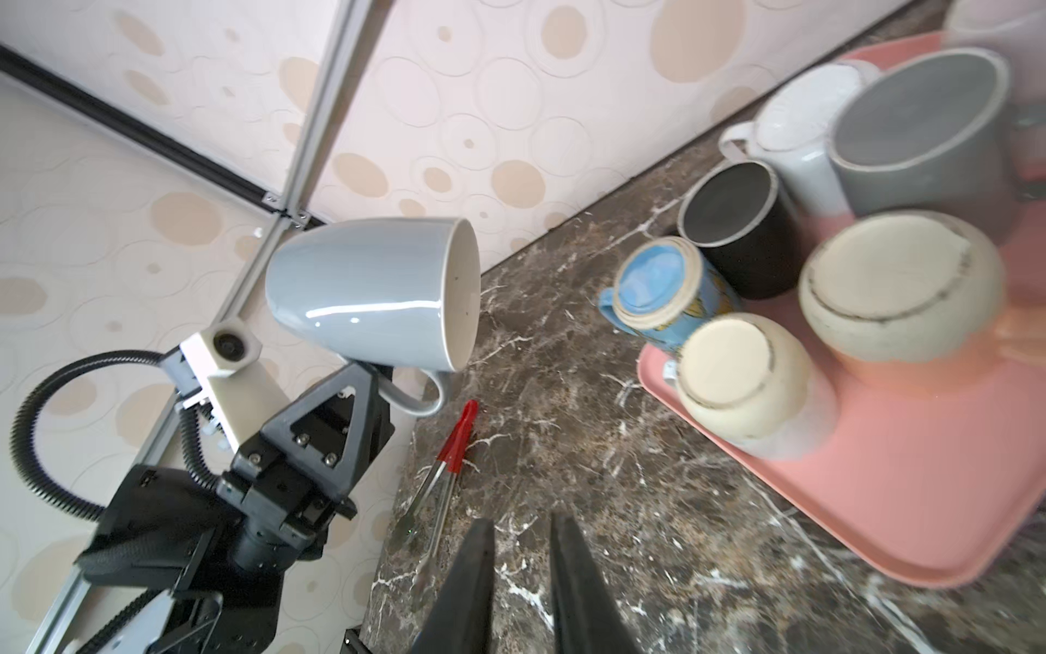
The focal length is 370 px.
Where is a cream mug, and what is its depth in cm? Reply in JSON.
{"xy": [902, 284], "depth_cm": 20.2}
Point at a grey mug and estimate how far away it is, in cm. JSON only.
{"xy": [920, 134], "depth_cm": 20.6}
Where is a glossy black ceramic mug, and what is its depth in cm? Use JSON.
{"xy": [739, 219], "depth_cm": 29.5}
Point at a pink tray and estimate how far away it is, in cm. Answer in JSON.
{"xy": [924, 480], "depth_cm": 23.1}
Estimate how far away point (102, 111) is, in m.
0.66
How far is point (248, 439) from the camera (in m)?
0.22
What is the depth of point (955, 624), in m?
0.20
